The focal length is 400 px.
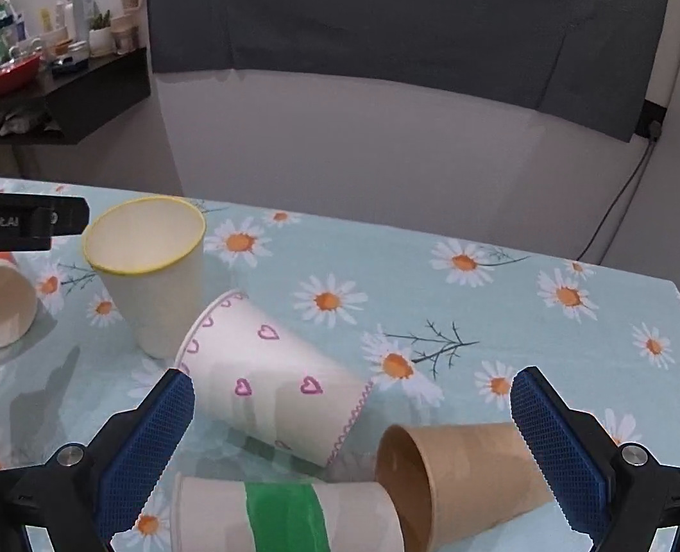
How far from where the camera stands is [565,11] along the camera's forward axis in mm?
547

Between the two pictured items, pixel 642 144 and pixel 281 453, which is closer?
pixel 281 453

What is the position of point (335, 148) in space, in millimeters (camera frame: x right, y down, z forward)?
(-10, -291, 871)

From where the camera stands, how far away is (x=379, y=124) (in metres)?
0.81

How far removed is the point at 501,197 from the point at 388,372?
743 mm

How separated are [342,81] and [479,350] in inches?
26.77

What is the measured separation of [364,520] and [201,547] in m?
0.07

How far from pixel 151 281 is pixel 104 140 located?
1.08m

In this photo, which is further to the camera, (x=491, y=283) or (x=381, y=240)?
(x=381, y=240)

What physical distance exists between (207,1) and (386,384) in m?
0.86

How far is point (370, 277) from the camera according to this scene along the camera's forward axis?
0.32m

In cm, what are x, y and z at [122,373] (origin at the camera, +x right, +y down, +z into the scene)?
(-14.9, 6.8, 23.5)

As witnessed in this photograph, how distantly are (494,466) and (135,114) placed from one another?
1.11 metres

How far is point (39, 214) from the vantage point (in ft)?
0.36

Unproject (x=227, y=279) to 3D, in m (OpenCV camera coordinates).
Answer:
(-0.091, 0.003, 0.309)

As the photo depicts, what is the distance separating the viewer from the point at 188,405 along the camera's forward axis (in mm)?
109

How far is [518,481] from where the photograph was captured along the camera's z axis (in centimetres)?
14.9

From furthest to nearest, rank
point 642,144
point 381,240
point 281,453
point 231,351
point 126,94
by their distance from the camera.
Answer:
point 126,94, point 642,144, point 381,240, point 281,453, point 231,351

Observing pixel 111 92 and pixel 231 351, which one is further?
pixel 111 92

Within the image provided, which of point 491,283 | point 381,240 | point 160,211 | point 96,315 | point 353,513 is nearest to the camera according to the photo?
point 353,513

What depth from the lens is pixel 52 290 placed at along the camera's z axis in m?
0.28

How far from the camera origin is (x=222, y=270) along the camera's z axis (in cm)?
31.7

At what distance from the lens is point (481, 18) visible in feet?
1.99
